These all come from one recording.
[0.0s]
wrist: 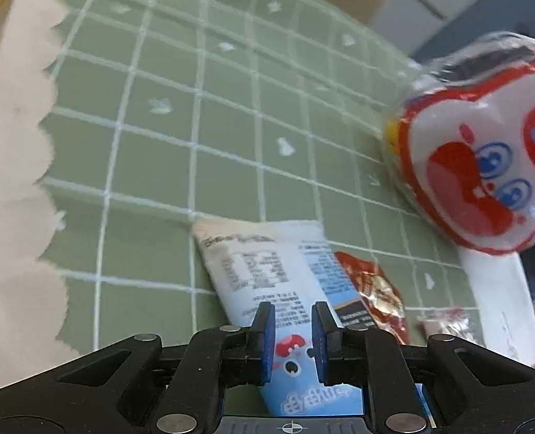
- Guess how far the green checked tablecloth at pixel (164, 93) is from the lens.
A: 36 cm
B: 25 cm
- B
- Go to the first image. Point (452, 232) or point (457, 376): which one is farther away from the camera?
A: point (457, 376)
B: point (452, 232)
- B
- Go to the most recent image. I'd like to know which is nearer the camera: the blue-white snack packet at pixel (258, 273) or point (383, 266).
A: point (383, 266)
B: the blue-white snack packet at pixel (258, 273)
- B
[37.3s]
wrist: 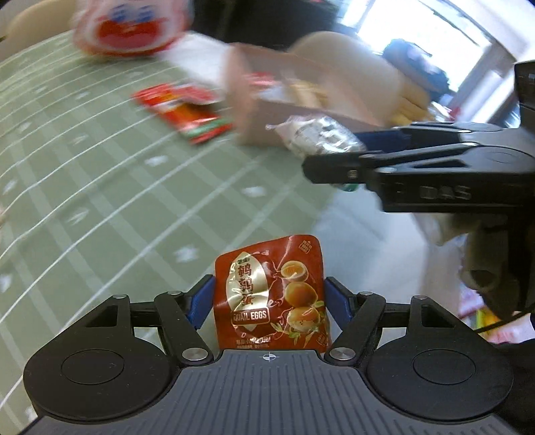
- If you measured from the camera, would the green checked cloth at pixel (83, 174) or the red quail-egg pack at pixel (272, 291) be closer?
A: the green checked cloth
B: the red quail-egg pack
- B
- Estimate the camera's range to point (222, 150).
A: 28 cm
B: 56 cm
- A
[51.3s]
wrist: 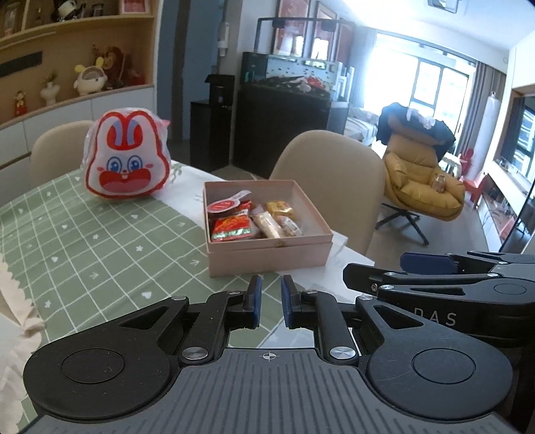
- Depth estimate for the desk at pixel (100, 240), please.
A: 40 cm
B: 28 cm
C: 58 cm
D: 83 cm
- A
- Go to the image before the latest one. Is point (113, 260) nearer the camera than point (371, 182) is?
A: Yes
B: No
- B
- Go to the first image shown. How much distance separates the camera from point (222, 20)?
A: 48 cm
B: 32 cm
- B
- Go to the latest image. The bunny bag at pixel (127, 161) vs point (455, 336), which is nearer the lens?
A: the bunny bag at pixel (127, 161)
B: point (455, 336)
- B
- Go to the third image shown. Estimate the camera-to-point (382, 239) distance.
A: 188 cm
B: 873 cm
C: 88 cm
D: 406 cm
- A
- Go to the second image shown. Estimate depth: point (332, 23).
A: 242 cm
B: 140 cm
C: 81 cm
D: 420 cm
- B
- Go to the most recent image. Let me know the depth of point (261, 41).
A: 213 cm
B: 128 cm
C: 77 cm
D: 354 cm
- A
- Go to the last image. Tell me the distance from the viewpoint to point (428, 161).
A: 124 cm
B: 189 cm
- B
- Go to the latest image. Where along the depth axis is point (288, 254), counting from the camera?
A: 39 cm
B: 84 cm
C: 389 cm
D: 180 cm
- A
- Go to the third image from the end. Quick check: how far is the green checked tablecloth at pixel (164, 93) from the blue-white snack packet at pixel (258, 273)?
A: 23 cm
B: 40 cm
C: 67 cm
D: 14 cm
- D
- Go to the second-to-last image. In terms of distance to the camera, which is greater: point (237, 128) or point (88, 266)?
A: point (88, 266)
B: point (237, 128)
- B
